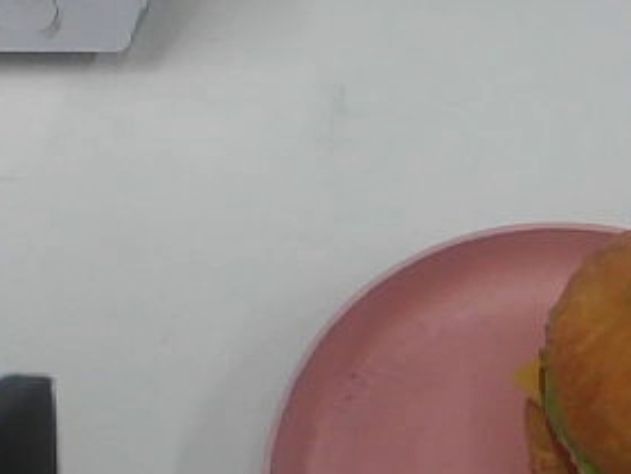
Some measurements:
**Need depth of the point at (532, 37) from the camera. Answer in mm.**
Roughly 544 millimeters

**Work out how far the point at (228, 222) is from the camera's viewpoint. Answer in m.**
Roughly 0.48 meters

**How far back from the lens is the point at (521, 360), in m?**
Roughly 0.41 meters

